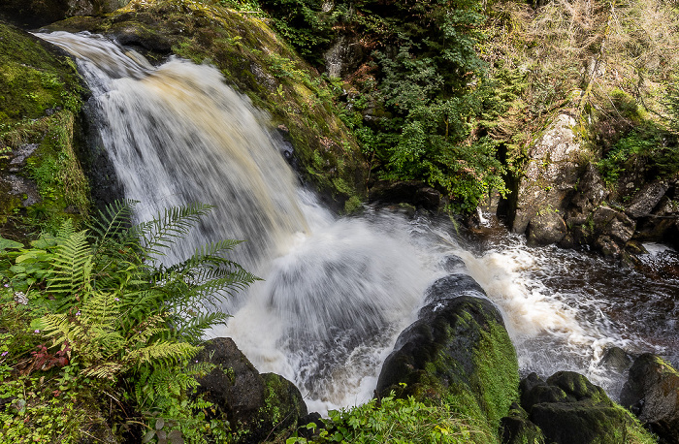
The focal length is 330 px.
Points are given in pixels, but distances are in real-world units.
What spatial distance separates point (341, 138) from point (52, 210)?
21.2 ft

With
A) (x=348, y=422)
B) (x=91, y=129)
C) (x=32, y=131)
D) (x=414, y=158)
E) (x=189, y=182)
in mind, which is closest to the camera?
(x=348, y=422)

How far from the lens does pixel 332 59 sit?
1016cm

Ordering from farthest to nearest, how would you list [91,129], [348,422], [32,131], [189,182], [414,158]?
[414,158]
[189,182]
[91,129]
[32,131]
[348,422]

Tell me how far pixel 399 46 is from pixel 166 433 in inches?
431

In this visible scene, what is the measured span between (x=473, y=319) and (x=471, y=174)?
17.8 ft

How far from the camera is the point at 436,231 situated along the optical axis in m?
8.10

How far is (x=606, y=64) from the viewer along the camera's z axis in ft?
30.6

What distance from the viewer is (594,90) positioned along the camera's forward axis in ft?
30.6

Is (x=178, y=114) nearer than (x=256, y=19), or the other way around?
(x=178, y=114)

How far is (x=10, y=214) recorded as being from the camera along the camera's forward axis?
3260 millimetres

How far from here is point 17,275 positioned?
2.34 m

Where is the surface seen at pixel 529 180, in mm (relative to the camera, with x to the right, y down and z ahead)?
(4965, -1079, 8766)

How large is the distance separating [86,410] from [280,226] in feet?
16.1

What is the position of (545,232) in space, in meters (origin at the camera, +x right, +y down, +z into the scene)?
(5.33, 0.26, 8.66)

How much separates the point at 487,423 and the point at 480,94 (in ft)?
27.4

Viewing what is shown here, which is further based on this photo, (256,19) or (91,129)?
(256,19)

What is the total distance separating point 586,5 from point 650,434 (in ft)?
34.7

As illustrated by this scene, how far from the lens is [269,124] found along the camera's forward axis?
7.37 metres

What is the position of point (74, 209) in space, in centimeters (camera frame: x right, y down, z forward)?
(-300, -14, 379)

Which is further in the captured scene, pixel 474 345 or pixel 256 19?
pixel 256 19

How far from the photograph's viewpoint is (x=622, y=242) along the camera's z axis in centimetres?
837

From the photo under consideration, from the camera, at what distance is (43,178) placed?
3.59 meters
